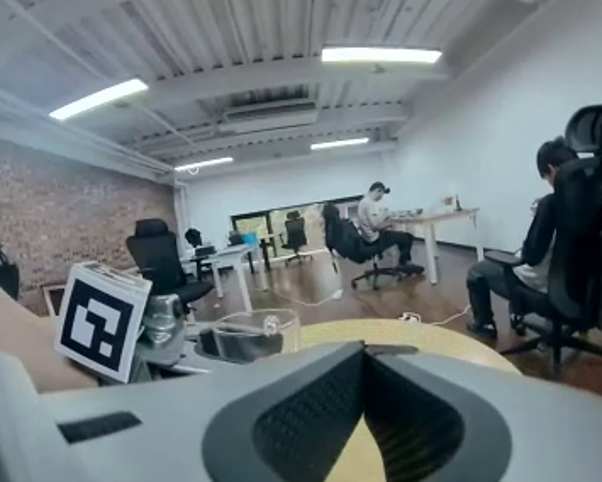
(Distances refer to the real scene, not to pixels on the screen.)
Question: distance pixel (161, 151) and pixel (160, 140)
Answer: 22 cm

Question: Check: pixel (460, 51) nearer than 100 cm to camera? Answer yes or no.
Answer: No

Question: I'd like the distance from the camera to pixel (160, 140).
Answer: 453 cm

Question: At what distance from the camera does pixel (161, 151) appear?
Answer: 462 cm

Question: Which of pixel (445, 156) or pixel (295, 0) is the shorter distance from the camera?
Answer: Pixel (295, 0)

Question: How far back from the lens is pixel (557, 180)?
Answer: 58 cm

Question: Depth reading at pixel (229, 160)?
Answer: 503 cm

Question: what's the real distance pixel (229, 160) to pixel (445, 156)
Answer: 401 cm

